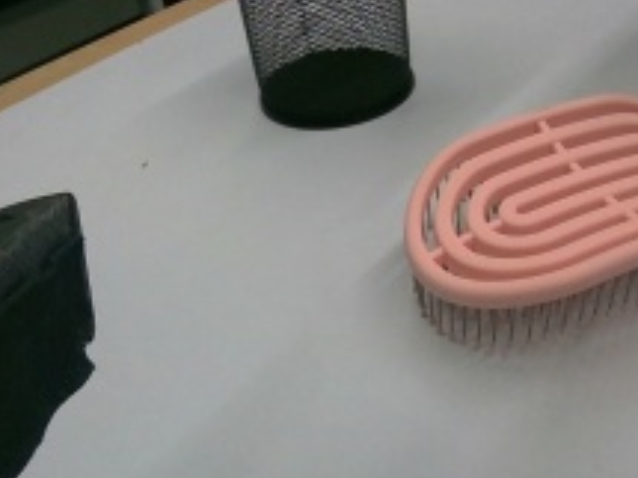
Query: How much distance separates the camera from the spot at (182, 316) (cm)?
Result: Approximately 23.4 cm.
Query: what is distance of the spot at (176, 236) to the camera
Report lengths in cm.
Result: 27.4 cm from the camera.
Query: Straight-line distance, the spot at (339, 387) to the spot at (556, 357) (cm)?
Result: My estimate is 6.6 cm.
Query: Could you work out the distance between the spot at (502, 132) and the spot at (176, 236) (cm)?
Result: The distance is about 13.9 cm.
